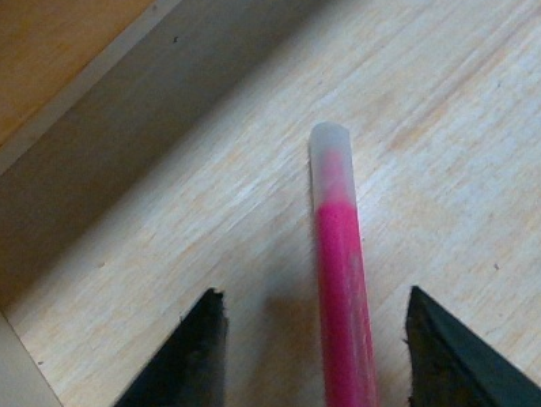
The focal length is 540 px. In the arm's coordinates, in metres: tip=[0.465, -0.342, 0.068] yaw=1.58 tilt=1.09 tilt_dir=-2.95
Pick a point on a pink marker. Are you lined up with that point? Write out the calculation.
Pink marker: pixel (347, 387)
Where the gripper would land if lowered straight down: (357, 394)
Gap right in the picture ≈ -0.003 m
Gap up in the picture ≈ 0.002 m
Picture right, in the arm's axes = (cos(yaw), sin(yaw)) = (cos(1.58), sin(1.58)) = (-0.009, 1.000)
Picture up, in the arm's axes = (-sin(yaw), cos(yaw)) = (-1.000, -0.009)
Move = gap right × picture right + gap up × picture up = -0.003 × (-0.009, 1.000) + 0.002 × (-1.000, -0.009) = (-0.002, -0.003) m
Goal = tip + move = (0.465, -0.342) + (-0.002, -0.003) = (0.463, -0.345) m
Length of the move = √((-0.002)² + (-0.003)²) = 0.004 m
Lined up (within 0.02 m)? 0.004 < 0.02, so yes
